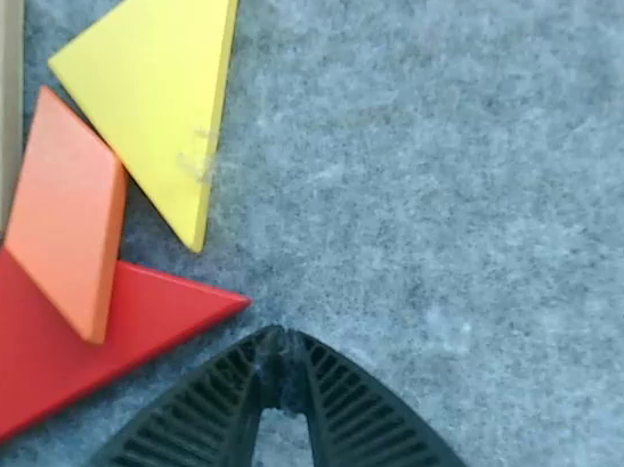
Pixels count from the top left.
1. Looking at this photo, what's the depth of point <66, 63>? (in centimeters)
It's about 15.6 cm away.
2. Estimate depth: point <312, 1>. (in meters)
Around 0.163 m.
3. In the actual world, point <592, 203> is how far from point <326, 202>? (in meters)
0.074 m
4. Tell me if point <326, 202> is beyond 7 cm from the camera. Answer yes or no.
Yes
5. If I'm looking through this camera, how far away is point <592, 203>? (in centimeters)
Depth: 14.8 cm.
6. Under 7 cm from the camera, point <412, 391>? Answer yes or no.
No
